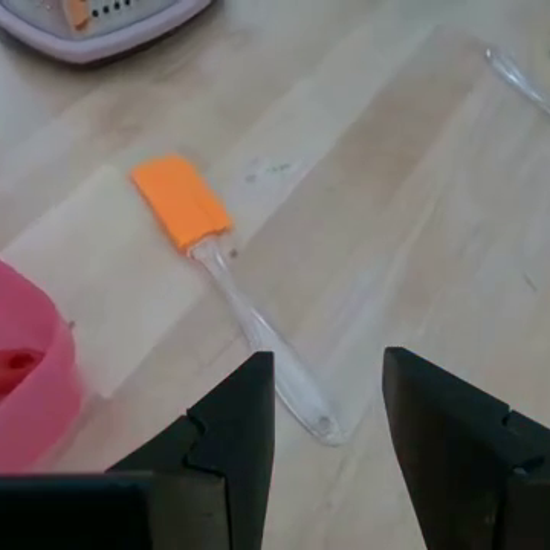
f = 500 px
Where along the depth axis is the orange spatula at pixel <181, 200>, counting from the camera? A rough figure will do.
Approximately 0.27 m.
Please say if the orange spatula at pixel <181, 200> is on the left or right of the tool.
Left.
